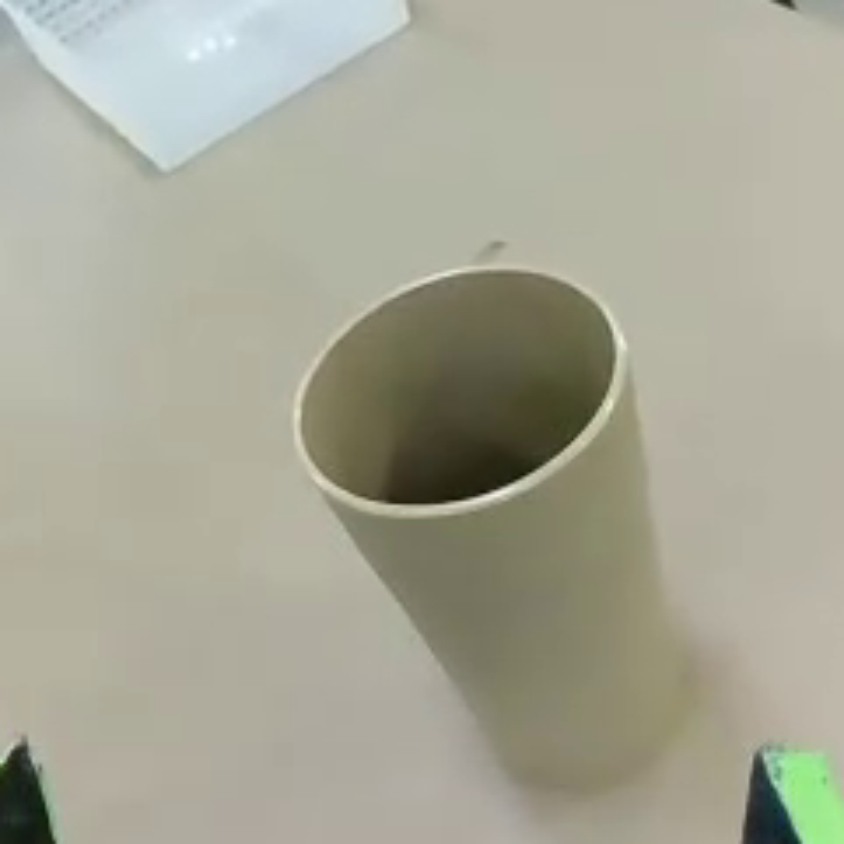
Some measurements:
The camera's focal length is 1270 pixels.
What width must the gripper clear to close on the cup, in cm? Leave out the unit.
7.5

